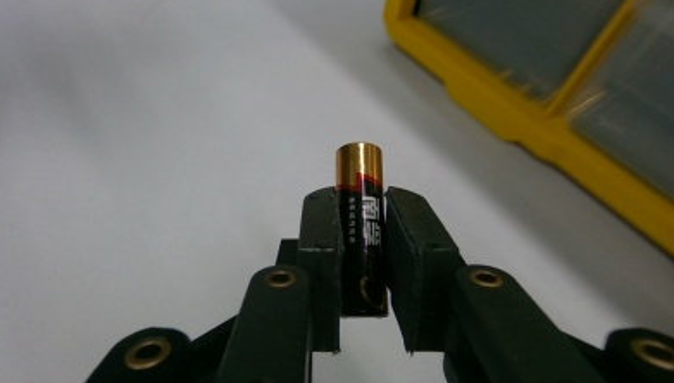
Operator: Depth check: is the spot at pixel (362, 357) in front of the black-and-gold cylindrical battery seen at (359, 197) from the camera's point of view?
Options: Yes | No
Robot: No
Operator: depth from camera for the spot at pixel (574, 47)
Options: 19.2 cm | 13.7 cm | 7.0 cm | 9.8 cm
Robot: 19.2 cm
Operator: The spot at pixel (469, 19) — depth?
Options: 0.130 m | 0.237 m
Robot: 0.237 m
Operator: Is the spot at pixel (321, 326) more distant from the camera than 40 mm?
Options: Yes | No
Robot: Yes
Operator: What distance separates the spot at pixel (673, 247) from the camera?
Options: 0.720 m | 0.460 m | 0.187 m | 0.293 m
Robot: 0.187 m
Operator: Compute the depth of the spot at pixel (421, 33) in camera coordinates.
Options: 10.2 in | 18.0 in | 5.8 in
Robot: 10.2 in
